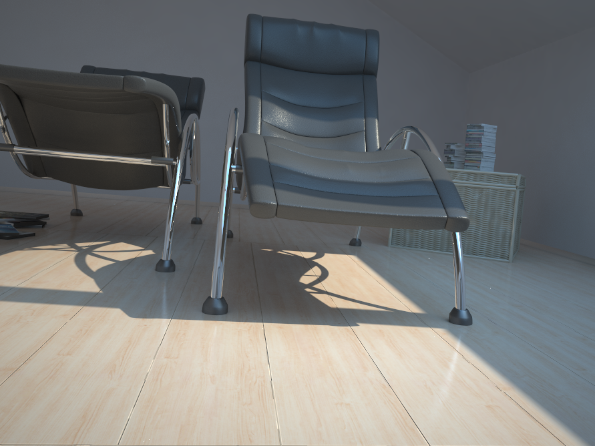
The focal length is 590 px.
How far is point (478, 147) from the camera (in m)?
3.61
